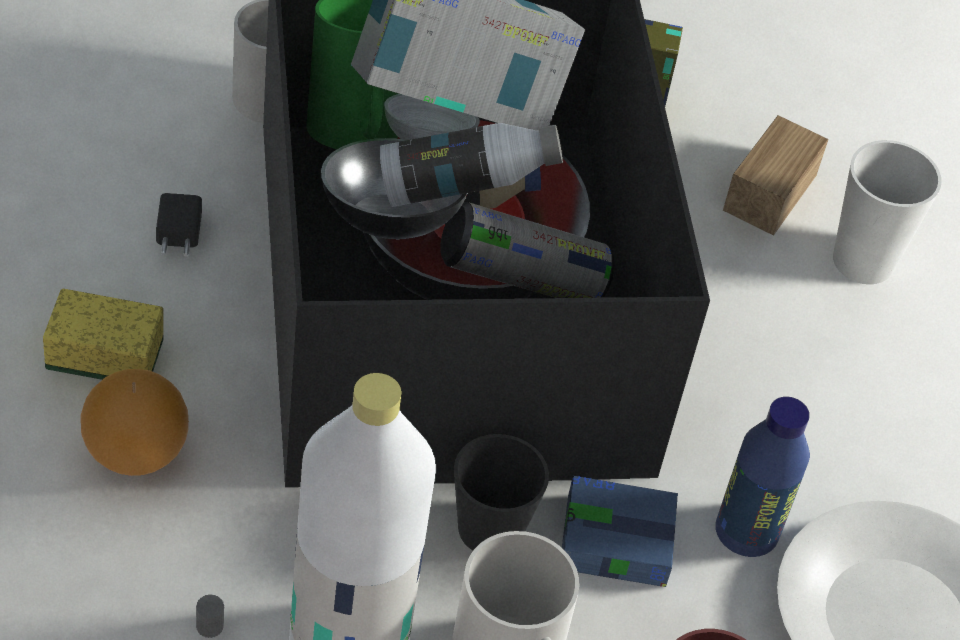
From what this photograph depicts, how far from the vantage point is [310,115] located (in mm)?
1773

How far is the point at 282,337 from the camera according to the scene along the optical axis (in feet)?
5.43

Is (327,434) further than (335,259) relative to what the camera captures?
No

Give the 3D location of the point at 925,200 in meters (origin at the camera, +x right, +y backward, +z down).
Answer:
(0.376, -1.773, -0.101)

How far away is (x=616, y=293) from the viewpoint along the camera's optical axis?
5.954 ft

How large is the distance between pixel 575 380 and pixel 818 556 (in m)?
0.25

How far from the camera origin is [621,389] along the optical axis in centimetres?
159.9

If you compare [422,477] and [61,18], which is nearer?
[422,477]

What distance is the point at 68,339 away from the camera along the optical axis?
1.67 meters

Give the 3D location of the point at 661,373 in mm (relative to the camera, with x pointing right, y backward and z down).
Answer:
(137, -1589, 40)

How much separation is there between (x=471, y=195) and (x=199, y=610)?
41.8 cm

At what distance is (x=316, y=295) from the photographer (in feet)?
5.83

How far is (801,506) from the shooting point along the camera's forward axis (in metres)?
1.69

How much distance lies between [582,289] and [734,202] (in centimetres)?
26.4

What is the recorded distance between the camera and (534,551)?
1.52m

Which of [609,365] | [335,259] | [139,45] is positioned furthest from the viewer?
[139,45]

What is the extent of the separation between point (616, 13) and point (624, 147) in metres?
0.12
